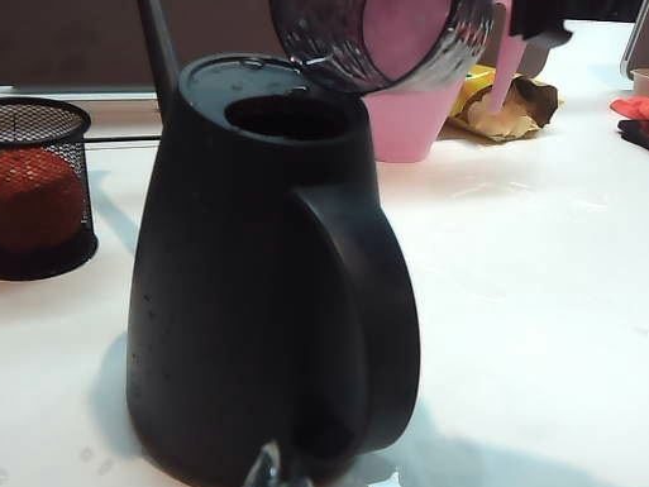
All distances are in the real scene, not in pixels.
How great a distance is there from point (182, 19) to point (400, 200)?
0.360m

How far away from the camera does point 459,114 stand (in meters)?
0.761

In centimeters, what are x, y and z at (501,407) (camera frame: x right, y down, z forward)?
(10.4, 9.6, 33.4)

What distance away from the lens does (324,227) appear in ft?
0.645

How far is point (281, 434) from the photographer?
0.811 feet

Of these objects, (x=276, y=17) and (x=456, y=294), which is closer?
(x=276, y=17)

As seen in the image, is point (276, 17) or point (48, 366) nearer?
point (276, 17)

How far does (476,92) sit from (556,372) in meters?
0.467

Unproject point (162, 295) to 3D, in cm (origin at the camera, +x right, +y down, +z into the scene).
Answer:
(-6.8, 2.2, 24.1)

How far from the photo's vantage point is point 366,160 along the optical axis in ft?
0.771

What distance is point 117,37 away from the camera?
68.5 centimetres

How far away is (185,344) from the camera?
0.787 ft

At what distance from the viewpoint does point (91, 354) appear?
0.338 metres

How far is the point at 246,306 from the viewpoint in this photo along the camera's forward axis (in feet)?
0.734

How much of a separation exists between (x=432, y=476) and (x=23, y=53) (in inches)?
24.90

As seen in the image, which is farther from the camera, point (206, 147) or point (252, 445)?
point (252, 445)

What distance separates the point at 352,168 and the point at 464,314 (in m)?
0.222

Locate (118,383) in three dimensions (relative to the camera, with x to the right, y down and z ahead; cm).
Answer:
(-11.4, 7.8, 32.0)

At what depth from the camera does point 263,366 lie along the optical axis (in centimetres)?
23.2

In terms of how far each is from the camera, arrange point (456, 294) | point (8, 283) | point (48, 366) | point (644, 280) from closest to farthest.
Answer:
point (48, 366) < point (8, 283) < point (456, 294) < point (644, 280)

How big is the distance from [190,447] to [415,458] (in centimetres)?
11.6

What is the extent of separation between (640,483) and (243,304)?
0.766 feet

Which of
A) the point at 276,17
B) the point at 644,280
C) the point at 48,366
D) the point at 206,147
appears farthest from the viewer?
the point at 644,280
